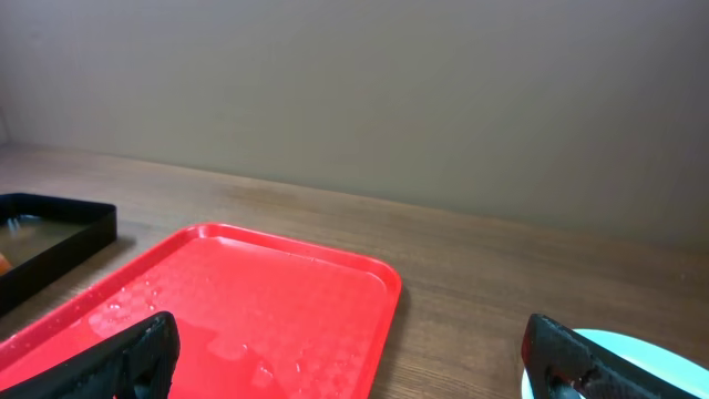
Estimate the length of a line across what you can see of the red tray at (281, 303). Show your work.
Physical span ~ 32.2 cm
Edge pixels: (54, 311), (393, 311)
Span in pixels = 393 - 54 = 339 px
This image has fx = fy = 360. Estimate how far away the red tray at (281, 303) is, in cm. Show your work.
Distance = focal length * physical span / span in pixels = 360 * 32.2 / 339 = 34.2 cm
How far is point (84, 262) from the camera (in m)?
0.42
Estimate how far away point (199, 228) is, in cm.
48.6
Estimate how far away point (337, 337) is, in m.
0.34
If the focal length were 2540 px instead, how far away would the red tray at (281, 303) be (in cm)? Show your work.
Distance = focal length * physical span / span in pixels = 2540 * 32.2 / 339 = 241.3 cm
